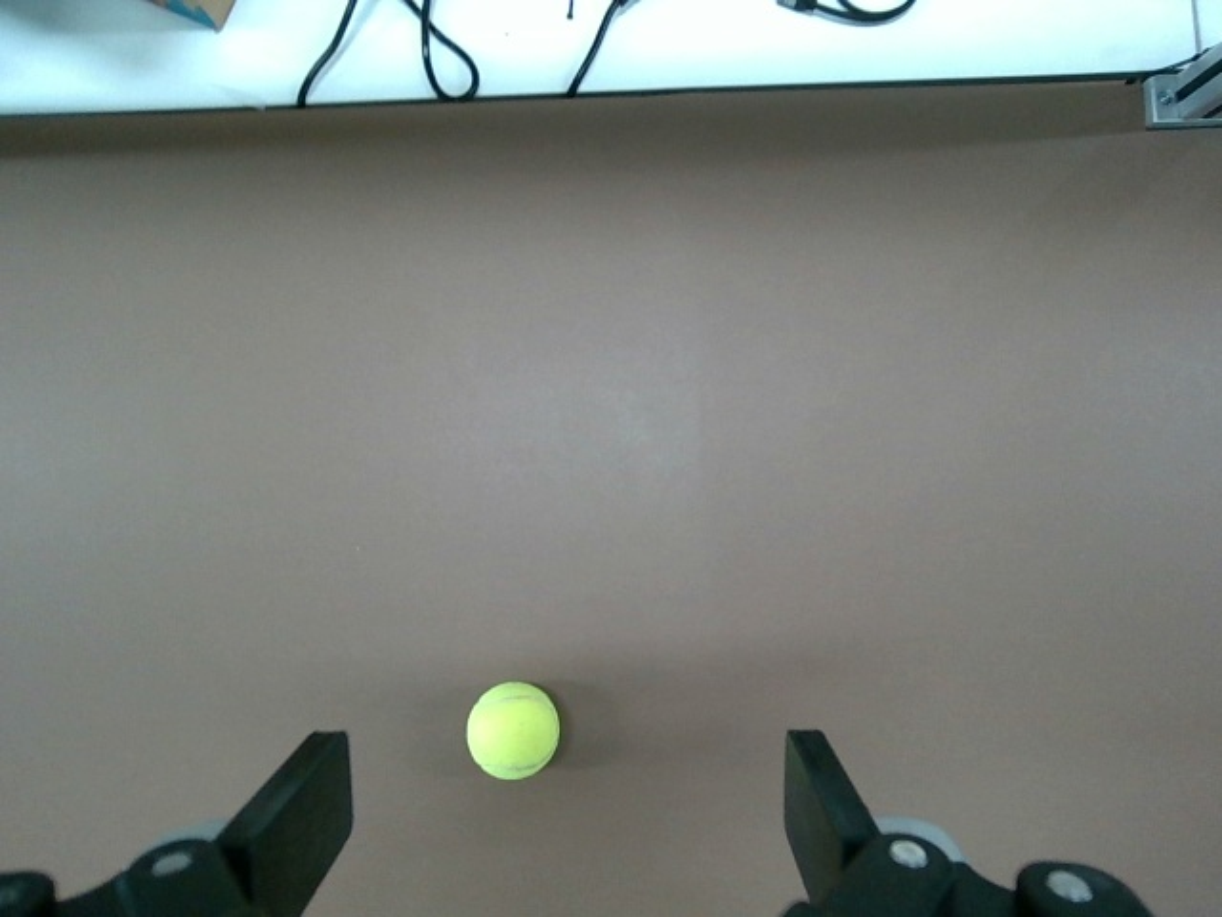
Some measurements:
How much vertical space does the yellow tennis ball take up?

It's 4.1 cm tall.

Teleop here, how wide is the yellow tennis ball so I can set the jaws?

My estimate is 6.3 cm.

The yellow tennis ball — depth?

Estimated at 50.5 cm.

